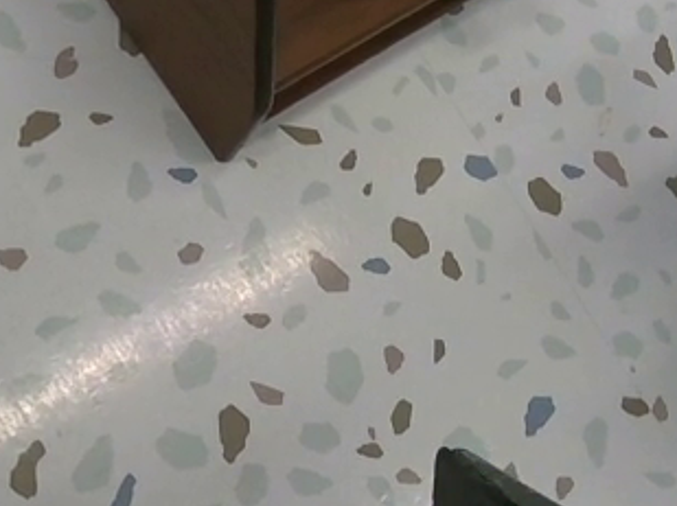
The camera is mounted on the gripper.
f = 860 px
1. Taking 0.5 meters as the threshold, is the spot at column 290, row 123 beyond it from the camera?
No
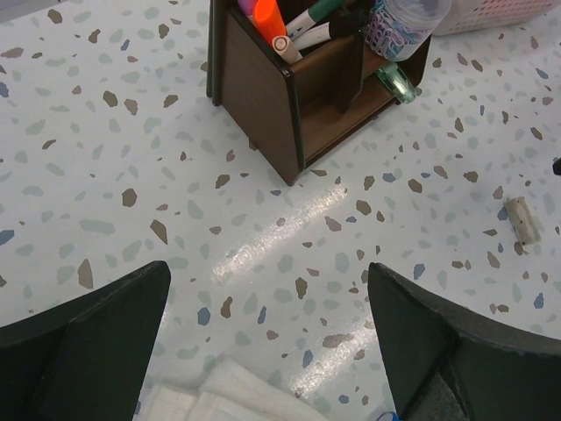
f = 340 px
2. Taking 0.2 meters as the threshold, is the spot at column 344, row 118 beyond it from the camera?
Yes
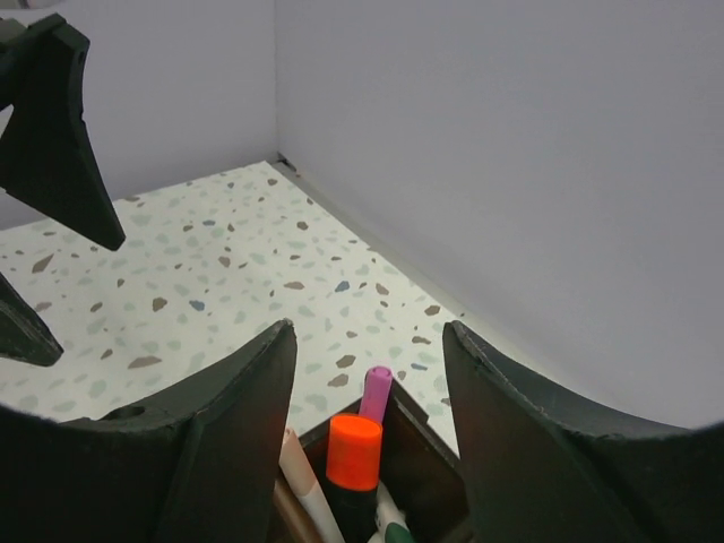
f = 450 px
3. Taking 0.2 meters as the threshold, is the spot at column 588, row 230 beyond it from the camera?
Yes
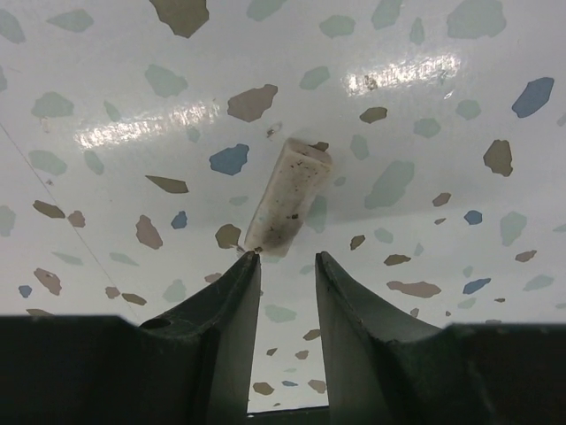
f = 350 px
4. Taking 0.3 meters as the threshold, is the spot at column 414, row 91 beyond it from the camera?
No
